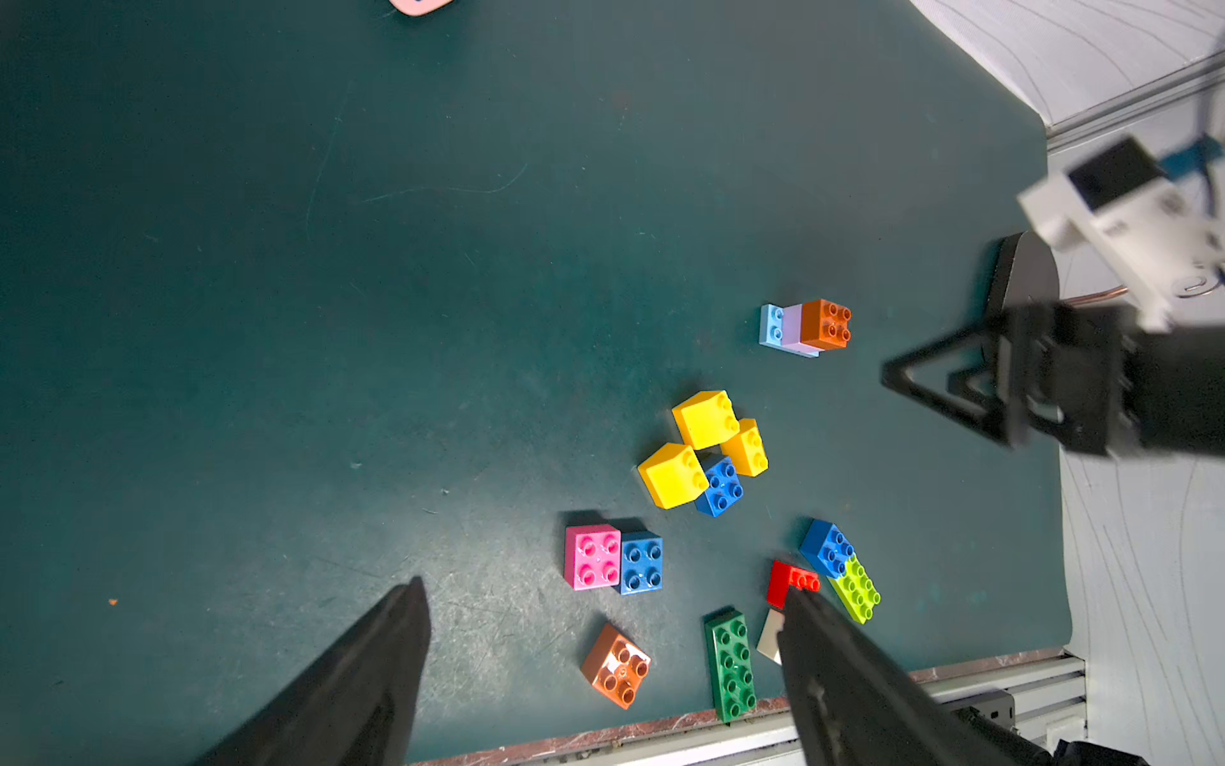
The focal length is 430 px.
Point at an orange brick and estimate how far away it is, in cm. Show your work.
Position in the image: (619, 663)
Edge pixels: (592, 648), (641, 683)
Size in the image = √((641 - 592)² + (683 - 648)²) = 60 px
True size ≈ 3.8 cm
Depth = focal length · true size / size in the image = 430 · 3.8 / 60 = 27.2 cm
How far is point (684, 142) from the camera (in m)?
0.34
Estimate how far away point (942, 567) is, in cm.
45.2
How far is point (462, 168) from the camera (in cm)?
26.6
